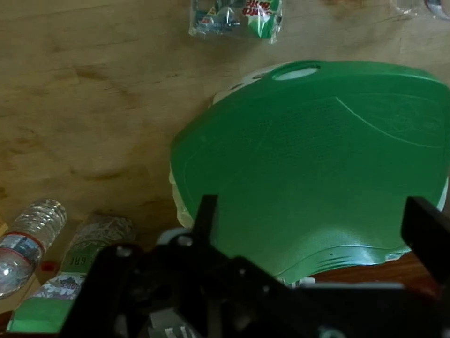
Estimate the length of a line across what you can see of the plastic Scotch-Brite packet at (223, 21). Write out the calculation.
Real size ≈ 12.1 cm
Edge pixels: (190, 21), (281, 21)
Size in the image = 281 - 190 = 91 px
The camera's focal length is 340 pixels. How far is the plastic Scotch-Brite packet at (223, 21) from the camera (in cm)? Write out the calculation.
Depth = focal length * real size / size in the image = 340 * 12.1 / 91 = 45.2 cm
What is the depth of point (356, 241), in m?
0.36
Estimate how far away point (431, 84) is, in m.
0.27
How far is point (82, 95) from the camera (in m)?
0.50
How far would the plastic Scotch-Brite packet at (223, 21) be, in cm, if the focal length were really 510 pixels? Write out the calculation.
Depth = focal length * real size / size in the image = 510 * 12.1 / 91 = 67.8 cm
